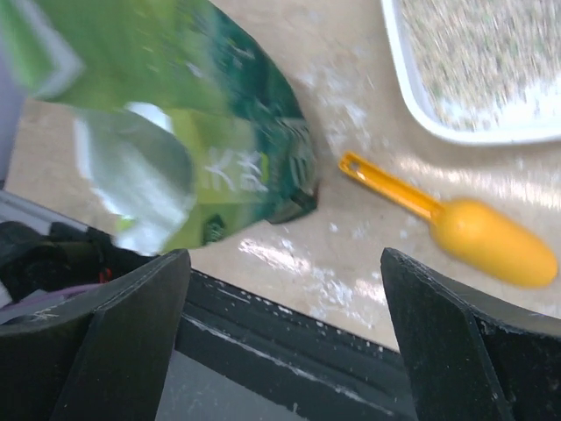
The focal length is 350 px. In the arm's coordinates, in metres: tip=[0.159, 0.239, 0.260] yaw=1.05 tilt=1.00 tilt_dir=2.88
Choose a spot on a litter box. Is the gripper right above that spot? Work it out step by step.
Litter box: at (544, 131)
Where the gripper would land: (371, 248)
Offset right in the image: about 0.148 m
Offset up in the image: about 0.093 m
Image right, in the arm's axes = (cos(yaw), sin(yaw)) = (cos(1.05), sin(1.05)) = (0.498, 0.867)
Image up, in the arm's axes = (-sin(yaw), cos(yaw)) = (-0.867, 0.498)
Move = offset right * image right + offset up * image up = 0.148 * (0.498, 0.867) + 0.093 * (-0.867, 0.498) = (-0.007, 0.175) m
Target = tip + move = (0.159, 0.239) + (-0.007, 0.175) = (0.152, 0.414) m
Length of the move = sqrt((-0.007)^2 + 0.175^2) = 0.175 m
Lined up (within 0.02 m)? 0.175 >= 0.02, so no
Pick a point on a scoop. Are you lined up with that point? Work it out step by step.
Scoop: at (468, 228)
Where the gripper would land: (371, 248)
Offset right in the image: about 0.093 m
Offset up in the image: about 0.018 m
Image right, in the arm's axes = (cos(yaw), sin(yaw)) = (cos(1.05), sin(1.05)) = (0.498, 0.867)
Image up, in the arm's axes = (-sin(yaw), cos(yaw)) = (-0.867, 0.498)
Move = offset right * image right + offset up * image up = 0.093 * (0.498, 0.867) + 0.018 * (-0.867, 0.498) = (0.031, 0.090) m
Target = tip + move = (0.159, 0.239) + (0.031, 0.090) = (0.190, 0.329) m
Length of the move = sqrt(0.031^2 + 0.090^2) = 0.095 m
Lined up (within 0.02 m)? 0.095 >= 0.02, so no
